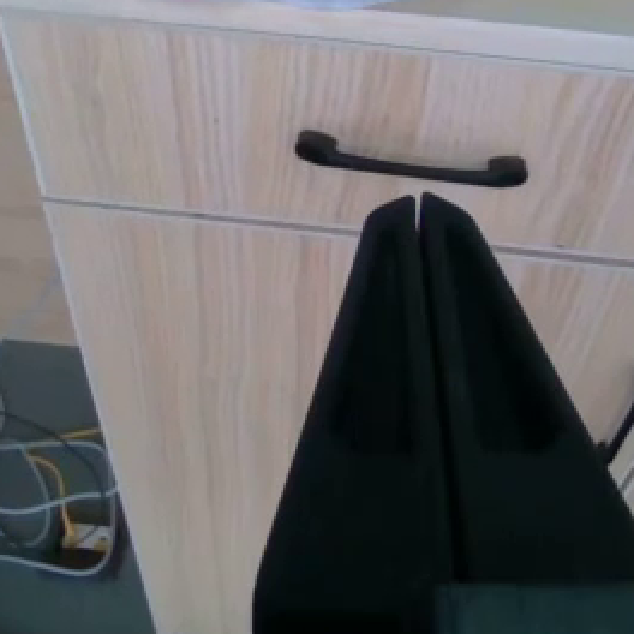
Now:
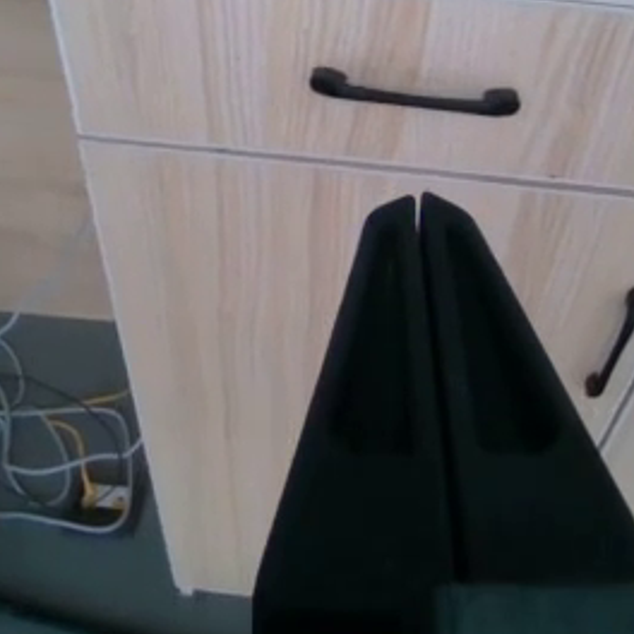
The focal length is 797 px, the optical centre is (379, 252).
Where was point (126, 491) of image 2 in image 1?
[108, 531]
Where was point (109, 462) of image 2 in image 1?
[91, 501]
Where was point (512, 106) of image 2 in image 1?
[518, 176]
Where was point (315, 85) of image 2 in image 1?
[302, 151]
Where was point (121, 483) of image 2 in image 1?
[103, 524]
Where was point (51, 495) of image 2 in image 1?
[30, 536]
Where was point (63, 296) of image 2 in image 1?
[47, 324]
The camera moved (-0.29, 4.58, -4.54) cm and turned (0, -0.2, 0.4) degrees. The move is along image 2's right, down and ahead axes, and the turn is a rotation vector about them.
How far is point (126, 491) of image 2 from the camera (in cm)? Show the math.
Match in image 1: (108, 531)
Lens distortion: small
Corrected for the turn = (108, 531) rotated by (0, 0.2, -0.4) degrees = (113, 533)
Parallax in y = 533 - 491 = 42 px
Pixels from centre = 533 - 252 = 281 px
Depth = (focal length * move down - pixels from centre * move ahead) / parallax = (797 * 4.58 - 281 * (-4.54)) / 42 = (3650.26 - (-1275.74)) / 42 = 4926 / 42 = 117.3 cm
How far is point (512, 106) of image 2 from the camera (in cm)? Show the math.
Match in image 1: (518, 176)
Lens distortion: small
Corrected for the turn = (518, 176) rotated by (0, 0.2, -0.4) degrees = (520, 175)
Parallax in y = 175 - 106 = 69 px
Pixels from centre = 175 - 252 = -77 px
Depth = (focal length * move down - pixels from centre * move ahead) / parallax = (797 * 4.58 - (-77) * (-4.54)) / 69 = (3650.26 - 349.58) / 69 = 3300.68 / 69 = 47.8 cm
